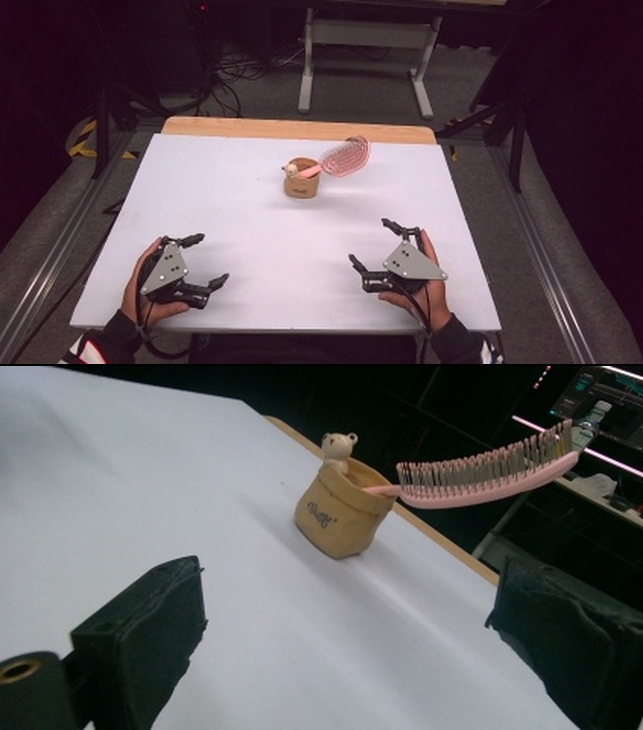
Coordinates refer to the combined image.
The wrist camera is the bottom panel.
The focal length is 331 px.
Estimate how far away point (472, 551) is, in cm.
166.8
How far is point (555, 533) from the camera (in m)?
1.45
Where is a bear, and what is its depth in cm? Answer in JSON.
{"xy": [337, 448], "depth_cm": 29.3}
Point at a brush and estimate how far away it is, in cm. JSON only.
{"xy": [485, 473], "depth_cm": 22.3}
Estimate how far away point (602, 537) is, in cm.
136.3
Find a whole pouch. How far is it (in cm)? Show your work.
Position in the image: (340, 515)
Endpoints: (311, 483), (388, 513)
Apparent size = sqrt((388 - 311)^2 + (513 - 483)^2) = 83 px
Physical size: about 7.7 cm
Distance from the camera = focal length * physical size / apparent size = 331 * 7.7 / 83 = 30.7 cm
